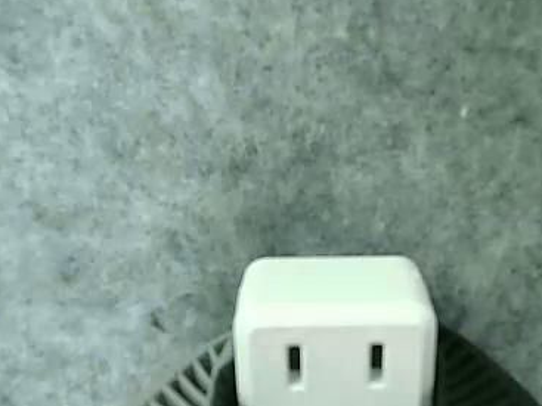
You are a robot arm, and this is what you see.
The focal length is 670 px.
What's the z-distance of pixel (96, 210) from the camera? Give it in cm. 12.0 centimetres
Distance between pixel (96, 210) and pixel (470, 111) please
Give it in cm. 6.8 centimetres
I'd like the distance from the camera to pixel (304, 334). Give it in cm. 9.5 centimetres
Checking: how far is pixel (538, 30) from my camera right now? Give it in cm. 11.6 centimetres
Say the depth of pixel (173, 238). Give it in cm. 12.1 centimetres
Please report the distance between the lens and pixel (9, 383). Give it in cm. 12.5 centimetres
